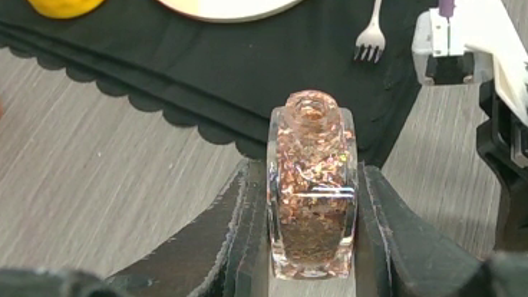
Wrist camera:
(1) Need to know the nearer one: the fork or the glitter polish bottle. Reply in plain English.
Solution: The glitter polish bottle is the nearer one.
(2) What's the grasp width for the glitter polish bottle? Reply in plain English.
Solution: Somewhere near 19 mm.
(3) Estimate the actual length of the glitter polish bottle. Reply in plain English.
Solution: About 46 mm.
